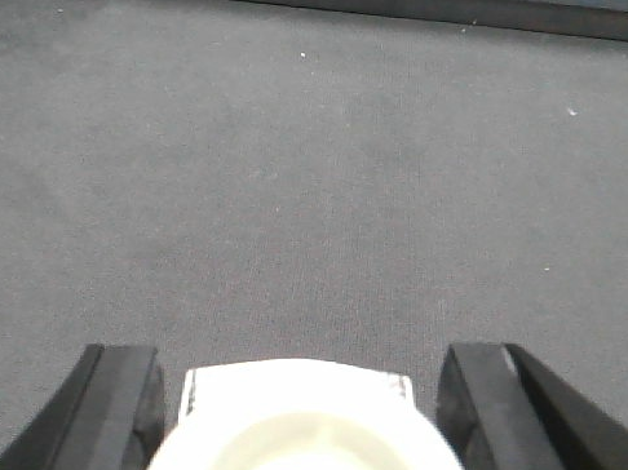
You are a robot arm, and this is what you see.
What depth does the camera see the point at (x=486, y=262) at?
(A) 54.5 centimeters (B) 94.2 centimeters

A

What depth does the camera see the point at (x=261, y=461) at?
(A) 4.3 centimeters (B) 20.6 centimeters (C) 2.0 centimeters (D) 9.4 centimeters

D

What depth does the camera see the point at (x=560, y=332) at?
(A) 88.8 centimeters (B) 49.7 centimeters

B

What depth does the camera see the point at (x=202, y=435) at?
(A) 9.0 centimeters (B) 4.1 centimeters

A

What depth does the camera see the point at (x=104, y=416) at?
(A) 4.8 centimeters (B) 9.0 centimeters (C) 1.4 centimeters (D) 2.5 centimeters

B

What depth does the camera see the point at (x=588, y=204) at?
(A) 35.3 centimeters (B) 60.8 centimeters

B

